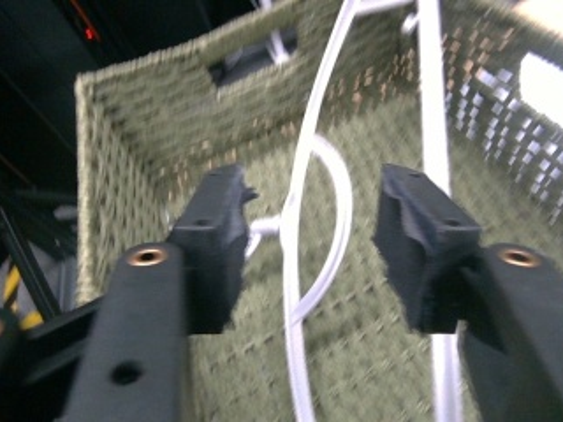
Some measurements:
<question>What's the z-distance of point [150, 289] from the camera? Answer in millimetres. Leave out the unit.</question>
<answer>67</answer>
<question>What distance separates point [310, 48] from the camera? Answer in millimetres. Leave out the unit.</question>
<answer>322</answer>
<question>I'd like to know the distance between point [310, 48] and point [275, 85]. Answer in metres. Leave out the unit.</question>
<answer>0.042</answer>
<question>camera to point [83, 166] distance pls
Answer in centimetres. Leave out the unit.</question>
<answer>24.3</answer>
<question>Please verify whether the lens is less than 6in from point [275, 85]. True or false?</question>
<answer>false</answer>
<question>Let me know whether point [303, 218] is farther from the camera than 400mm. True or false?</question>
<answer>false</answer>
